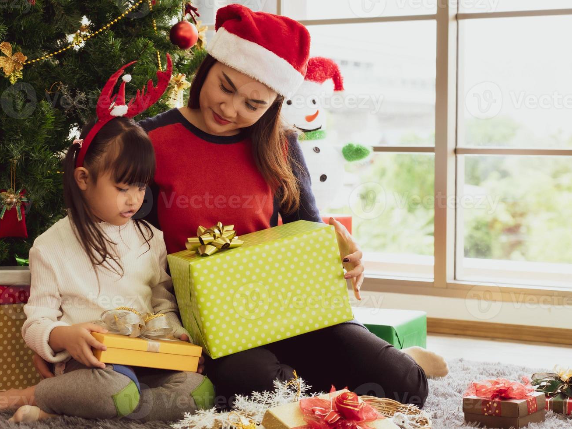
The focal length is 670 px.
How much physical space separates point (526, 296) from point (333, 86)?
1.07 m

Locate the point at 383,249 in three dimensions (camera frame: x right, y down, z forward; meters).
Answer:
(0.43, 0.15, 2.95)

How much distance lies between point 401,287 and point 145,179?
146cm

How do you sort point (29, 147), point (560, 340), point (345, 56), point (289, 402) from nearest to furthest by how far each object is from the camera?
point (289, 402)
point (29, 147)
point (560, 340)
point (345, 56)

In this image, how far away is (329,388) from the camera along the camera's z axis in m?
1.61

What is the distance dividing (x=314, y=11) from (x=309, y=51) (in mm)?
1336

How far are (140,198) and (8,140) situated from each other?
0.41 m

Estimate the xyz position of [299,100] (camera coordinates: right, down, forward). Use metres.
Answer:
(0.05, -0.42, 2.46)

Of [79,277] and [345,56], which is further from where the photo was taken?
[345,56]

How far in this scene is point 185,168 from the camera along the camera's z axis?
5.39 feet

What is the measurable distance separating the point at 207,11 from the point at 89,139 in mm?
1644

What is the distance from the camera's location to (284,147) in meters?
1.78

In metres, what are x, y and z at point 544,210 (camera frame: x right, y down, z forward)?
(1.06, -0.02, 2.77)

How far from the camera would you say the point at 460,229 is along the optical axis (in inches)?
104

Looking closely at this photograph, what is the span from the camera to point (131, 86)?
73.0 inches

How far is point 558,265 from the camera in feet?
8.84

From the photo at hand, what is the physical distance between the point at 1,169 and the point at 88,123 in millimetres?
264

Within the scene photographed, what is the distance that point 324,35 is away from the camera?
2.88 m

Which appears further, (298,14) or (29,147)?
(298,14)

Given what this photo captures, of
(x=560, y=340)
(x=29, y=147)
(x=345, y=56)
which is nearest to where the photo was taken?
(x=29, y=147)

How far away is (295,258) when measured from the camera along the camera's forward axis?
1.51 metres

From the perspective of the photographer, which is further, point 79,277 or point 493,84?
point 493,84

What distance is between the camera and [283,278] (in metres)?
1.51
